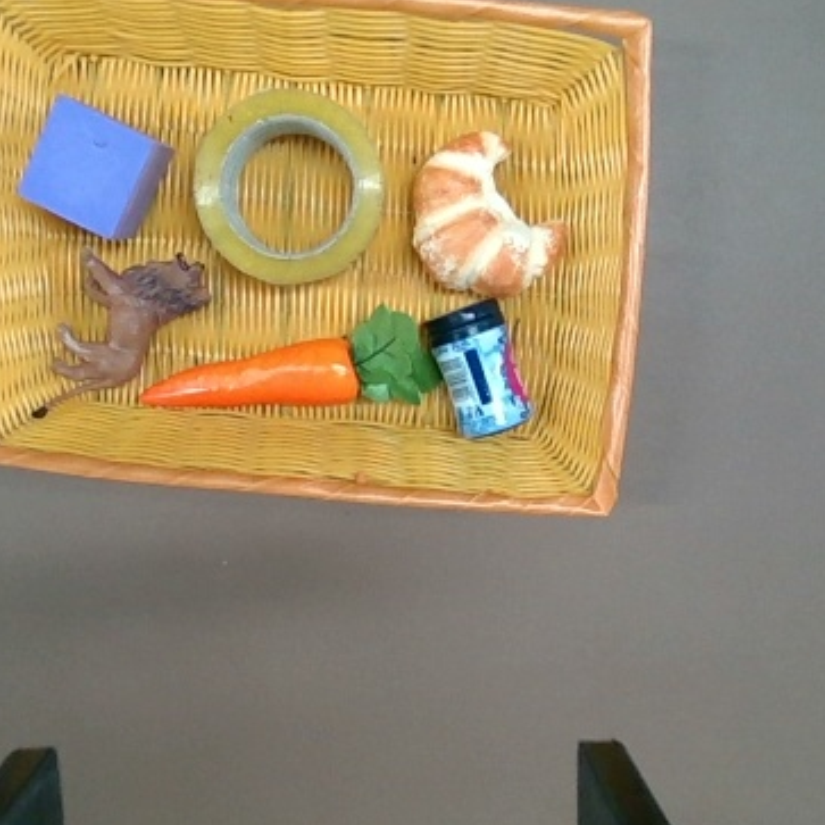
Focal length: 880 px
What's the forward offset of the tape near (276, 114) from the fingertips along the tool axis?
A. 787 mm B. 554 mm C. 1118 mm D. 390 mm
D.
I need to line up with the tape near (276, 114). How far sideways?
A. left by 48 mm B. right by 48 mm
A.
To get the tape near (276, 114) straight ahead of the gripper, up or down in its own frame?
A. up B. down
A.
